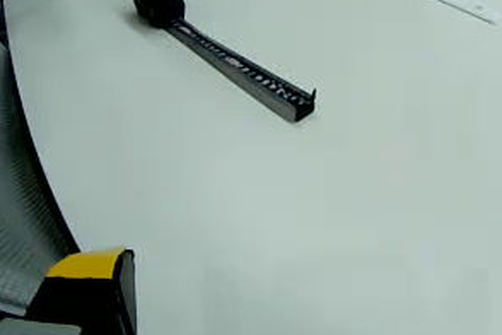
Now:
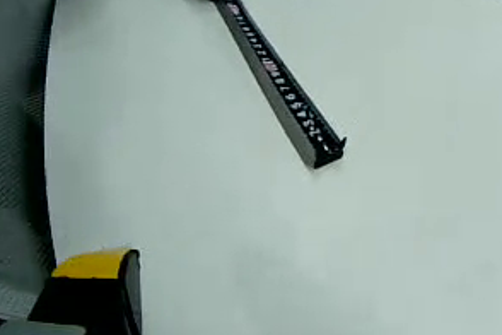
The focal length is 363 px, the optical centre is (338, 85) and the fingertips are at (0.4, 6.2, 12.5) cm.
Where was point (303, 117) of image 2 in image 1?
[274, 88]
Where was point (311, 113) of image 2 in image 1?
[280, 84]
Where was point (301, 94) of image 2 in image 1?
[266, 74]
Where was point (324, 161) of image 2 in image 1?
[302, 114]
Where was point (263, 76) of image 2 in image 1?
[230, 70]
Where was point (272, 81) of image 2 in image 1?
[239, 71]
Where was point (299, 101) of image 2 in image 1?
[267, 79]
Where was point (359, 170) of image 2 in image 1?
[331, 119]
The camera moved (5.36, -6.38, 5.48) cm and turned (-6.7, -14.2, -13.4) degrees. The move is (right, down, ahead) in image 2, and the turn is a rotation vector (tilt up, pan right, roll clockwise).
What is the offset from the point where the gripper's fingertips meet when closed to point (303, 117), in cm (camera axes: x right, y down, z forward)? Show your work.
Same point in image 1: (274, 88)
Lens distortion: small
Corrected for the turn = (274, 88) rotated by (6.7, 14.2, 13.4) degrees = (370, 41)
Parallax in y = 41 − 117 = -76 px
Pixels from centre = 41 − 85 = -44 px
Depth = (focal length × move down − pixels from centre × move ahead) / parallax = (363 × (-6.38) − (-44) × 5.48) / (-76) = (-2315.94 − (-241.12)) / (-76) = -2074.82 / (-76) = 27.3 cm
Right of the camera = (x − centre x) × depth / focal length = (303 − 338) × 27.3 / 363 = -2.6 cm
Down from the camera = (y − centre y) × depth / focal length = (117 − 85) × 27.3 / 363 = 2.4 cm
From the fingertips = (right, down, depth) − fingertips = (-2.6, 2.4, 27.3) − (0.4, 6.2, 12.5) = (-3.0, -3.8, 14.8) cm
Would the fingertips close on that exact spot? no
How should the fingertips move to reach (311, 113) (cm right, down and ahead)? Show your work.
Same point in image 1: (280, 84)
Lens distortion: small
Corrected for the turn = (280, 84) rotated by (6.7, 14.2, 13.4) degrees = (377, 39)
Parallax in y = 39 − 113 = -74 px
Pixels from centre = 39 − 85 = -46 px
Depth = (focal length × move down − pixels from centre × move ahead) / parallax = (363 × (-6.38) − (-46) × 5.48) / (-74) = (-2315.94 − (-252.08)) / (-74) = -2063.86 / (-74) = 27.9 cm
Right of the camera = (x − centre x) × depth / focal length = (311 − 338) × 27.9 / 363 = -2.1 cm
Down from the camera = (y − centre y) × depth / focal length = (113 − 85) × 27.9 / 363 = 2.2 cm
From the fingertips = (right, down, depth) − fingertips = (-2.1, 2.2, 27.9) − (0.4, 6.2, 12.5) = (-2.5, -4.0, 15.4) cm
Would the fingertips close on that exact spot? no
